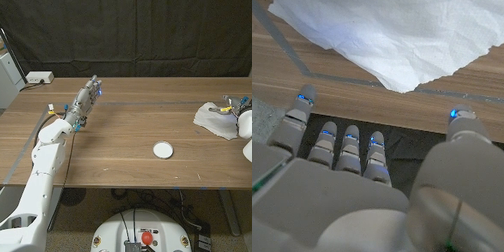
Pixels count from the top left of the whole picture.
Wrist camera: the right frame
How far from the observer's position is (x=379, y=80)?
0.936 ft

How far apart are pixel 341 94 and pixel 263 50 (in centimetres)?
15.0

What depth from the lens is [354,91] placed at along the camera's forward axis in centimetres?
37.0

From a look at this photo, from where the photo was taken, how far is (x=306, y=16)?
0.197 meters

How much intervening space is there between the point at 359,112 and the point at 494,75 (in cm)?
32.7

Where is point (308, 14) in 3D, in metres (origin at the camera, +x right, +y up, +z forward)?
(-0.070, 0.104, 0.194)

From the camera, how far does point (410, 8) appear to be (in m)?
0.165

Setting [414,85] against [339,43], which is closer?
[339,43]

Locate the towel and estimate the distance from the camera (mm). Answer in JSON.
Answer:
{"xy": [403, 18], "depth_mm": 177}

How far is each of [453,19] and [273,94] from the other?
0.449 m

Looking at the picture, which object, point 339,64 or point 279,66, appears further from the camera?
point 279,66

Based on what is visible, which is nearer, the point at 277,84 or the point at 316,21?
the point at 316,21

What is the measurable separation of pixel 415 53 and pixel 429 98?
13.1 cm

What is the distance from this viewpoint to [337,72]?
31.1 cm

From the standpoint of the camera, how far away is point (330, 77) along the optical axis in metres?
0.335

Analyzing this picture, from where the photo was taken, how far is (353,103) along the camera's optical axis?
436 mm

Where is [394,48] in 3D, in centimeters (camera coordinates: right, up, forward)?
(1.9, 8.4, 22.0)

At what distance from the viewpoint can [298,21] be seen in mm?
209
